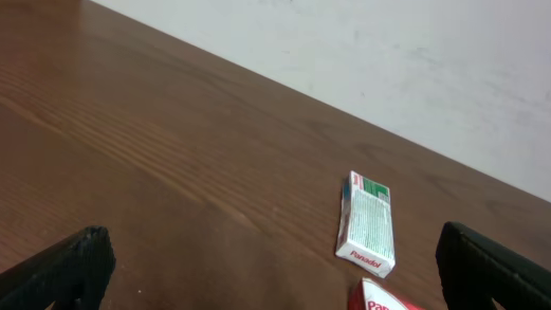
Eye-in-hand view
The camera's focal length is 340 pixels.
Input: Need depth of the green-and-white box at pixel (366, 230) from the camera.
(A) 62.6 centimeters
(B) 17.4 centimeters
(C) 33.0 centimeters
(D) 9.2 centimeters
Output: C
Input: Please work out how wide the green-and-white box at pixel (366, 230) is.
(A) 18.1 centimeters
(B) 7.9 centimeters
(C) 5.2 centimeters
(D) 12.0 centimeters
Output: C
